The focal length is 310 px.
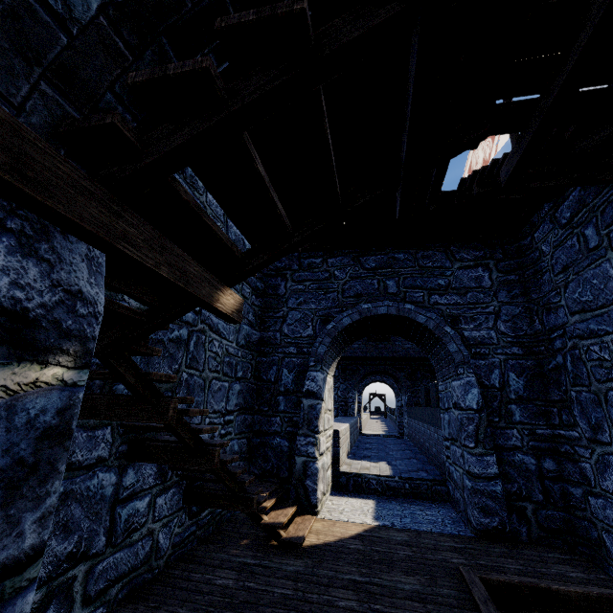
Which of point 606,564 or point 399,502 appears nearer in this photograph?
point 606,564

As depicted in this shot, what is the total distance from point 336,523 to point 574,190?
712 cm

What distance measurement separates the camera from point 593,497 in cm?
473

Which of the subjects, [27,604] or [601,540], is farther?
[601,540]

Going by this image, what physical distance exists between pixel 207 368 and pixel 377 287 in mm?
4184

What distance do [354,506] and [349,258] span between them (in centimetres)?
568

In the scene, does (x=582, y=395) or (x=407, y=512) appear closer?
(x=582, y=395)

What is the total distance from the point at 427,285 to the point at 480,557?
16.0 feet

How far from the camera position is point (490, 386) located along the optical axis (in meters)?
6.10

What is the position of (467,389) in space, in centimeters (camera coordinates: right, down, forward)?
(313, 161, 594)

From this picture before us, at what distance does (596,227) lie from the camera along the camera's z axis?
4.52 metres

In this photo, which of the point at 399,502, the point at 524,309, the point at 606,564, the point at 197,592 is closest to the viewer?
the point at 197,592

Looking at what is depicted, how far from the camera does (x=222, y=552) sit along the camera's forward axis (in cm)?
450

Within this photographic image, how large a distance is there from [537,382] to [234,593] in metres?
6.06

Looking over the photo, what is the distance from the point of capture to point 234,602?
3.39 meters

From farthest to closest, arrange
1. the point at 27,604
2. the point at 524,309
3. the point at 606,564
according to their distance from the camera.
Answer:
the point at 524,309 → the point at 606,564 → the point at 27,604

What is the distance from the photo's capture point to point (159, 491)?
3965mm

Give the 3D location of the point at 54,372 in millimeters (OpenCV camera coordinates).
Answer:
(-934, 243, 1134)

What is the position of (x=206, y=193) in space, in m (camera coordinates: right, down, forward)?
(-1.73, -1.95, 5.30)

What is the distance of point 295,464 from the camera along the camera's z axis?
245 inches

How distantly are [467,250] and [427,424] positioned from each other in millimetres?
6131

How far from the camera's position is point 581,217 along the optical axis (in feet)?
15.8

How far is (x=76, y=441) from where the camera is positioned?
2887 mm
